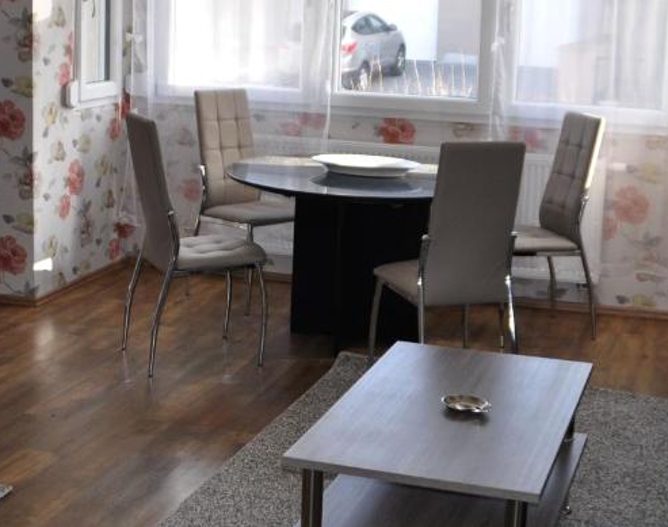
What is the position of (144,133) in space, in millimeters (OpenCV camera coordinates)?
(-729, -499, 4931)

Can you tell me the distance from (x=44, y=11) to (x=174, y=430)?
239 centimetres

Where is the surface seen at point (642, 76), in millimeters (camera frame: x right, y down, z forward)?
(1461, -890, 6236)

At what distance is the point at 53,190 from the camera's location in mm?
6196

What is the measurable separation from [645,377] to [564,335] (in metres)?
0.62

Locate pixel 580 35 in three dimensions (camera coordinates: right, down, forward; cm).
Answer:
(118, -110, 629)

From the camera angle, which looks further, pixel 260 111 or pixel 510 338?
pixel 260 111

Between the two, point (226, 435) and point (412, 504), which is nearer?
point (412, 504)

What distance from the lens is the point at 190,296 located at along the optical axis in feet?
21.0

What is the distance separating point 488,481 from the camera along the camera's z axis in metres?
2.97

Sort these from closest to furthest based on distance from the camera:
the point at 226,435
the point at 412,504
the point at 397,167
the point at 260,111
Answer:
the point at 412,504 < the point at 226,435 < the point at 397,167 < the point at 260,111

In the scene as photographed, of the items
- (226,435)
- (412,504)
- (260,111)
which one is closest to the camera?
(412,504)

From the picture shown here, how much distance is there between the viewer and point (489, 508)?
3.42 meters

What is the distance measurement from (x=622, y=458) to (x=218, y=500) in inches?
55.2

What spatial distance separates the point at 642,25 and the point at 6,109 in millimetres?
3023

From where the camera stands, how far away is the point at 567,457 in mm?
3830

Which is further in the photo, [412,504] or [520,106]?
[520,106]

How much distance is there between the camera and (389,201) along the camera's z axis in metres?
5.03

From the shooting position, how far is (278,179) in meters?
5.30

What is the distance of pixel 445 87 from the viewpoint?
261 inches

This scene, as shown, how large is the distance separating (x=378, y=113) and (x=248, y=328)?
1.48 m

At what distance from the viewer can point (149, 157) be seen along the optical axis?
16.2 feet

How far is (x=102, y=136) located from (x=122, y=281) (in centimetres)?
78
